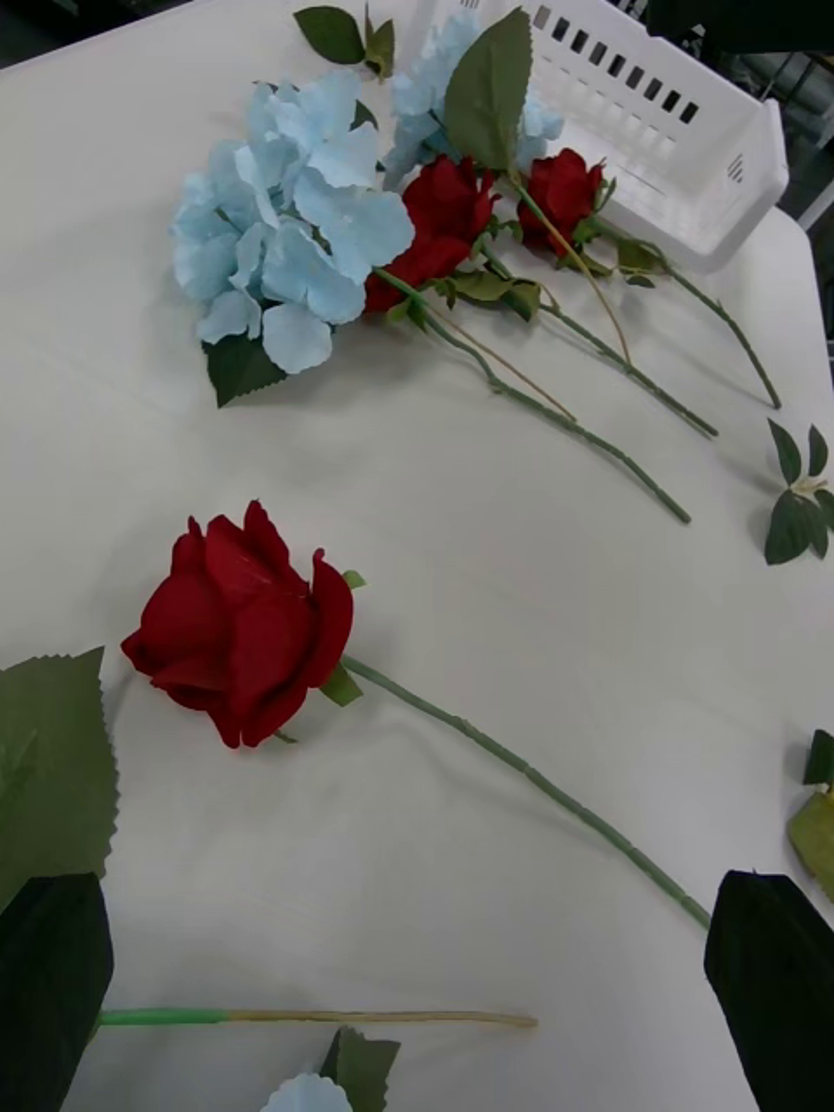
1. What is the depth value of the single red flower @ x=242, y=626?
23.9 centimeters
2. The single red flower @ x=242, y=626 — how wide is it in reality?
7.2 centimeters
